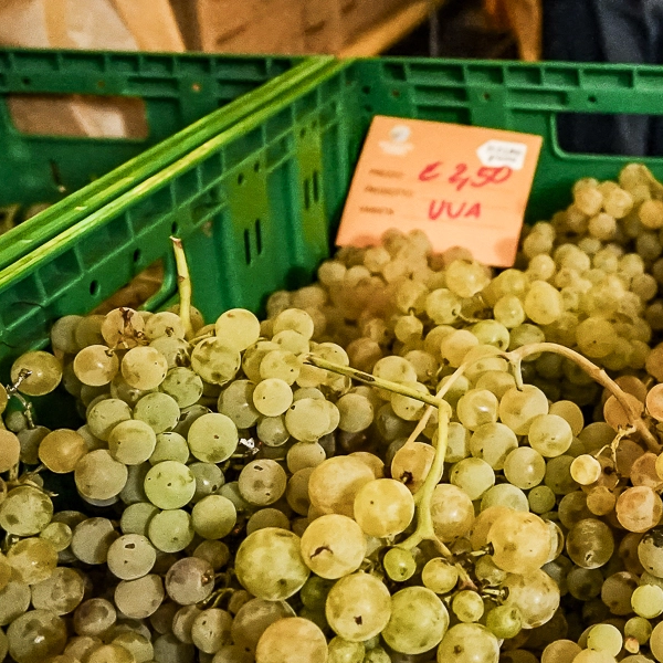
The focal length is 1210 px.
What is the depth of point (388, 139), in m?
0.532
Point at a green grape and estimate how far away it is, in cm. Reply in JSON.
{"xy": [358, 607], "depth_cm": 29.5}
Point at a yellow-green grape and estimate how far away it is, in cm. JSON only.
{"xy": [291, 653], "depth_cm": 29.1}
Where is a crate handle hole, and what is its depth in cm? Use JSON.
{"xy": [635, 134], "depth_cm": 80.9}
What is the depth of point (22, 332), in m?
0.328
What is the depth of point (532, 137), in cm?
52.5
